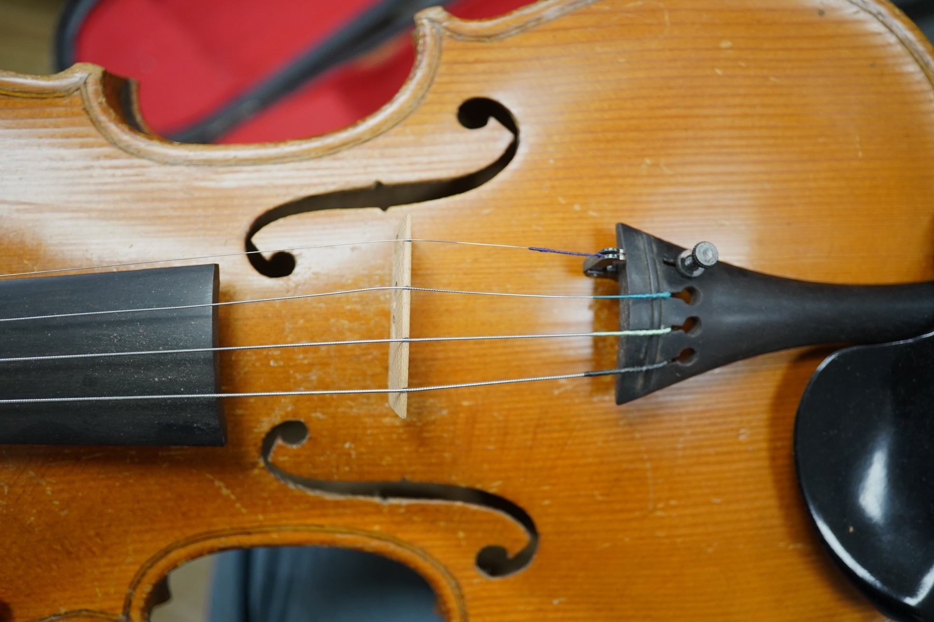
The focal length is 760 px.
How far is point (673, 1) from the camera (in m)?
0.176
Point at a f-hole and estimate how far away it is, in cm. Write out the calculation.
Position in the image: (389, 192)
Opposite edges: (247, 255), (517, 127)
Span in pixels = sqrt((517 - 247)^2 + (255 - 127)^2) = 299 px
True span ≈ 6.9 cm
Depth = focal length * true span / span in pixels = 760 * 6.9 / 299 = 17.5 cm
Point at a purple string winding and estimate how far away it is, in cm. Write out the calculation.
Position in the image: (565, 252)
Opposite edges: (528, 248), (602, 255)
Span in pixels = sqrt((602 - 528)^2 + (255 - 248)^2) = 74 px
True span ≈ 1.6 cm
Depth = focal length * true span / span in pixels = 760 * 1.6 / 74 = 16.4 cm
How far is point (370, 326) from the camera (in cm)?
16.5
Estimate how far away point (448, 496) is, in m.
0.176
